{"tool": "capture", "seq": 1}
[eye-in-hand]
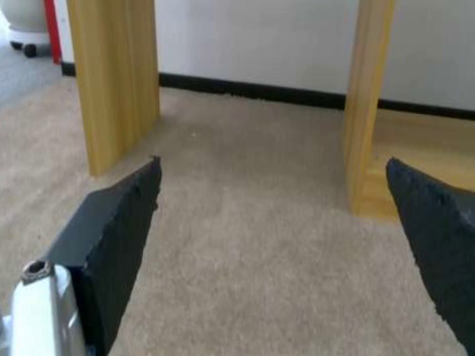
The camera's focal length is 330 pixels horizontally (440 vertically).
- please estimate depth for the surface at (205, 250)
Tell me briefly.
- Estimated at 666 millimetres.
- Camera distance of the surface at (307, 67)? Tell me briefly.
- 1281 millimetres, roughly.
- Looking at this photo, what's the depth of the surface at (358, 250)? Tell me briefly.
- Estimated at 673 millimetres.
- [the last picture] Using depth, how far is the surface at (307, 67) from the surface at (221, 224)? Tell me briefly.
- Around 747 millimetres, point to point.
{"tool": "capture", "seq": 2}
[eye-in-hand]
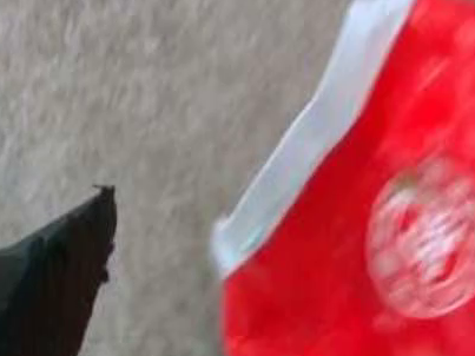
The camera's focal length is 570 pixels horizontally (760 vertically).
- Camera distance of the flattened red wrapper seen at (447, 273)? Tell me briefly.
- 171 millimetres.
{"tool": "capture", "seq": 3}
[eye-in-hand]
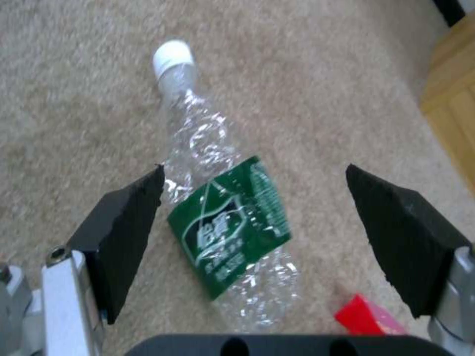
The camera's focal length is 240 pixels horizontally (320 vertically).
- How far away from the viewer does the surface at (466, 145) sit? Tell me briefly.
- Somewhere near 445 millimetres.
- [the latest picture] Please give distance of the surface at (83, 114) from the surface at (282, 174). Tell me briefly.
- 163 millimetres
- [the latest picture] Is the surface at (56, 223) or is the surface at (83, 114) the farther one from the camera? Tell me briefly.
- Probably the surface at (83, 114).
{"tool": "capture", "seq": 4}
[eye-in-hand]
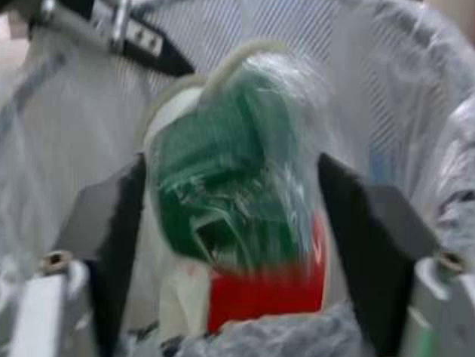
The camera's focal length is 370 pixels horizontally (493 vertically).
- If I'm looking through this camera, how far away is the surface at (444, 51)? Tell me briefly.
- The depth is 206 millimetres.
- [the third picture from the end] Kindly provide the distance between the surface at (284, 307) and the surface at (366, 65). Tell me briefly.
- Somewhere around 64 millimetres.
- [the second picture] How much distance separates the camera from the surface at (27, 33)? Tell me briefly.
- 341 millimetres, roughly.
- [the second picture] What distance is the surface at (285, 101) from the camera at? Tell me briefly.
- Maybe 250 millimetres.
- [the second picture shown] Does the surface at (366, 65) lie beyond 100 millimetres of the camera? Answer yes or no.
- Yes.
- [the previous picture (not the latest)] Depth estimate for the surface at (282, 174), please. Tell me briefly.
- 227 millimetres from the camera.
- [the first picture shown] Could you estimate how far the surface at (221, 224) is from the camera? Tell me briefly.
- Roughly 731 millimetres.
